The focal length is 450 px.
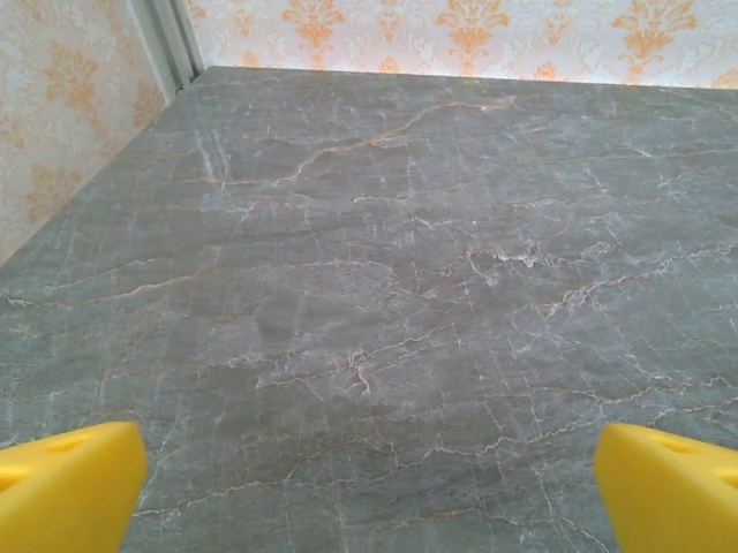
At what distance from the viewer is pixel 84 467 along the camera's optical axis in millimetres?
76

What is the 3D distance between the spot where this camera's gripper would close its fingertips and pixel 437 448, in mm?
94

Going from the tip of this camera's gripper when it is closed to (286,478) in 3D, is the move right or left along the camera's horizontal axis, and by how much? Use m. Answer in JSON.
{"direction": "left", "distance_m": 0.031}

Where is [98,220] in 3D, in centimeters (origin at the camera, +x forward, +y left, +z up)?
(28.9, 17.0, 3.7)

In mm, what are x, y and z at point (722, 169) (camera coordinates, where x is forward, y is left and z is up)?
(284, -227, 68)

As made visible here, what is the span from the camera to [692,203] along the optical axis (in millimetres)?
265

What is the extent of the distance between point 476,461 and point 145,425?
0.452ft

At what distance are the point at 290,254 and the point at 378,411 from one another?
10.8 cm

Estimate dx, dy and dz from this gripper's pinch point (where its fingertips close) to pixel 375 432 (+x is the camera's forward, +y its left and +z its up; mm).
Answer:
(90, -4, -28)

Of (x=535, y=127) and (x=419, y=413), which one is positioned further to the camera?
(x=535, y=127)

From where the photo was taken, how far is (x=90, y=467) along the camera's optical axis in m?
0.08

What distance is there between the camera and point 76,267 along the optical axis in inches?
10.26

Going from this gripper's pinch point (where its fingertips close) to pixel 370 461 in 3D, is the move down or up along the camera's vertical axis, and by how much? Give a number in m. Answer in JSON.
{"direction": "down", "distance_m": 0.037}

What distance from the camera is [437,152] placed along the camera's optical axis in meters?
0.32

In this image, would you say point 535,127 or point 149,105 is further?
point 149,105

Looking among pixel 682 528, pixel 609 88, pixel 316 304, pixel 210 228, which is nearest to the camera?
pixel 682 528

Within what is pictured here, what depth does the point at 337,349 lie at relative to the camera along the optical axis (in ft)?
0.69

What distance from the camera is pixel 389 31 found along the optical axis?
16.01 inches

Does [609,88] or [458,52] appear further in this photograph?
[458,52]

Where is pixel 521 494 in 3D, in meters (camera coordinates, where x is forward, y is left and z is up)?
(0.164, -0.058, -0.079)

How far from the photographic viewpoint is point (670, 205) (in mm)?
264

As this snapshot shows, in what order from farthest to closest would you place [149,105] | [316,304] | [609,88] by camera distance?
[149,105] > [609,88] > [316,304]

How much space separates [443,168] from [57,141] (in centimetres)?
30.2

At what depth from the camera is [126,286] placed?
0.25 m

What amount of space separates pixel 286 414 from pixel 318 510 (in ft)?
0.14

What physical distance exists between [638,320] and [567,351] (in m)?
0.04

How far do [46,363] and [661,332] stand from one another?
291 mm
